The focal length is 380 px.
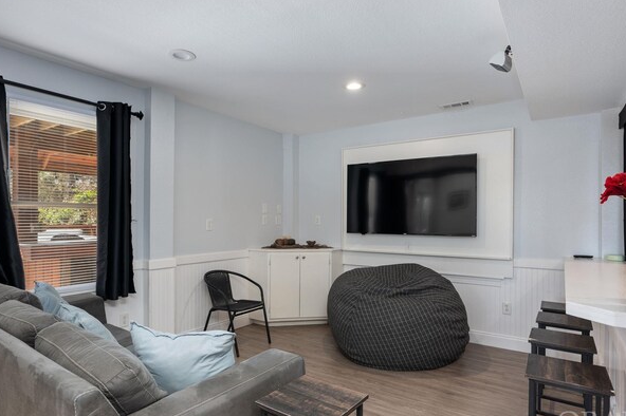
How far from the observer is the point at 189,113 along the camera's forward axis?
395cm

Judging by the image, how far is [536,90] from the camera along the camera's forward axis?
282cm

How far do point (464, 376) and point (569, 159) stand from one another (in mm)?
2218

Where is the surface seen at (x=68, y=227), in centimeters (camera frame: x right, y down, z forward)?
(-193, 15, 296)

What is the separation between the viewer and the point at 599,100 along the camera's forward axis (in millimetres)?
3120

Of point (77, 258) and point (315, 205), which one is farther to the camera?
point (315, 205)

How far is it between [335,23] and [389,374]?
8.85ft

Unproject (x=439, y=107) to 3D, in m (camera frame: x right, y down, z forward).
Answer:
(1.32, -1.06, 4.00)

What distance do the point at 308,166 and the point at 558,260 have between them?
311 centimetres

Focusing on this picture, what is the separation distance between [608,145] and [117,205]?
420cm

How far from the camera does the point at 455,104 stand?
12.7 feet

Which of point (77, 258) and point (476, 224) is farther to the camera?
point (476, 224)

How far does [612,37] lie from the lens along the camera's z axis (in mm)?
1970

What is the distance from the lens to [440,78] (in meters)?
3.16

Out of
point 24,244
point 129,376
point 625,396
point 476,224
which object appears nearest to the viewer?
point 129,376

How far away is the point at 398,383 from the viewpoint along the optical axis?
9.81 feet

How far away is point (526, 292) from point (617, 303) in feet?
8.55

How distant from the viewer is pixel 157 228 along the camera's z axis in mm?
3454

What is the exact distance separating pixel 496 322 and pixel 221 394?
3357mm

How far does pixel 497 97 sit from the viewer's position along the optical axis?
12.1 feet

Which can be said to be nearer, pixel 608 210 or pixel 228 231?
pixel 608 210

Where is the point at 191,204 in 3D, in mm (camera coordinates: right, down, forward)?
(-1272, -38, 3969)

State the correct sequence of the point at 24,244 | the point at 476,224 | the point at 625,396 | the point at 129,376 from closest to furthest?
the point at 129,376 < the point at 625,396 < the point at 24,244 < the point at 476,224
